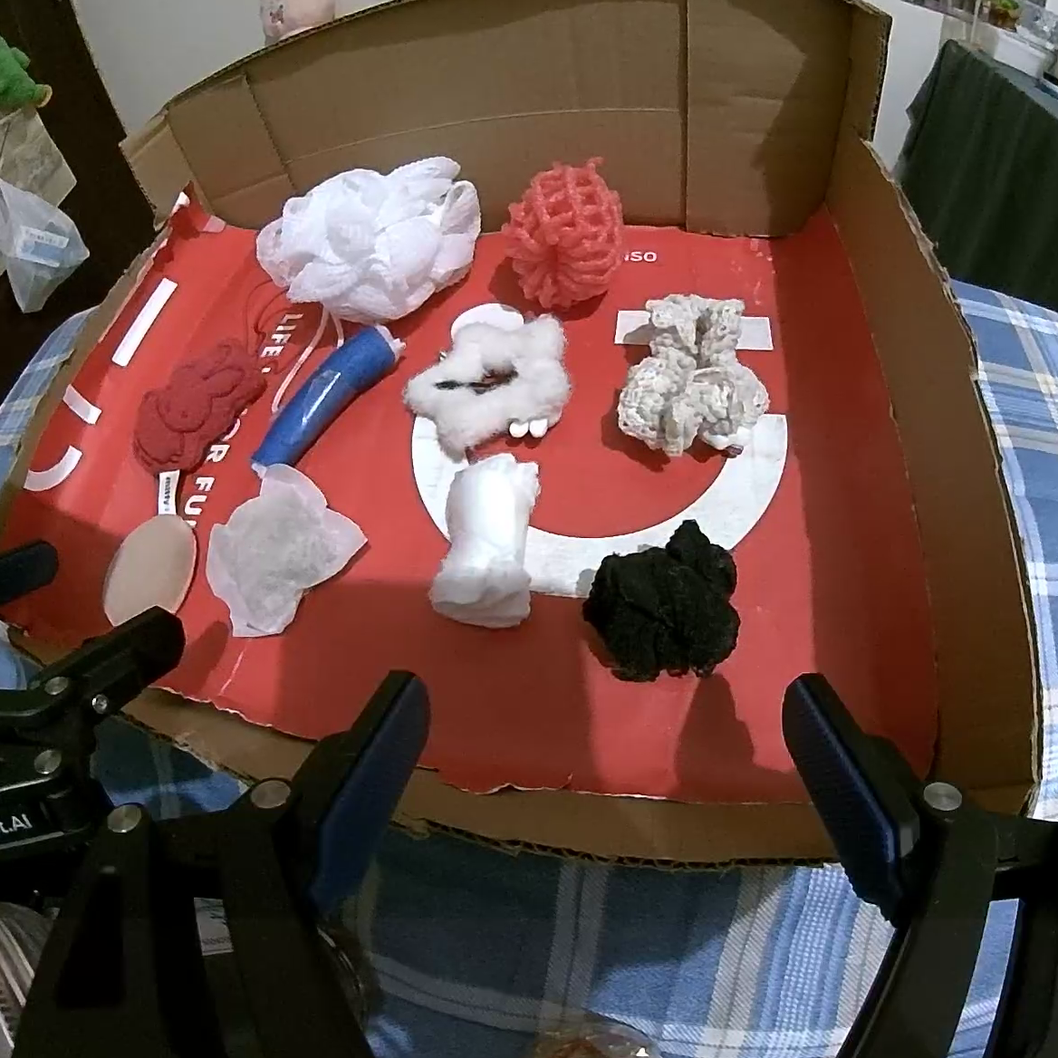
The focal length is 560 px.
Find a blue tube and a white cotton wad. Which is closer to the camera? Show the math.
Blue tube: at (368, 353), depth ≈ 20.1 cm
White cotton wad: at (483, 586), depth ≈ 15.4 cm
Comparison: 15.4 < 20.1
Closer: white cotton wad
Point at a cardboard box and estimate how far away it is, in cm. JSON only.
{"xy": [725, 95], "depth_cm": 18.1}
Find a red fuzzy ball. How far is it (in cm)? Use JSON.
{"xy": [563, 230], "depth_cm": 18.2}
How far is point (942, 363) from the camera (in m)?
0.122
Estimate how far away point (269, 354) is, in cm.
23.8
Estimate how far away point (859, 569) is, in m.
0.156
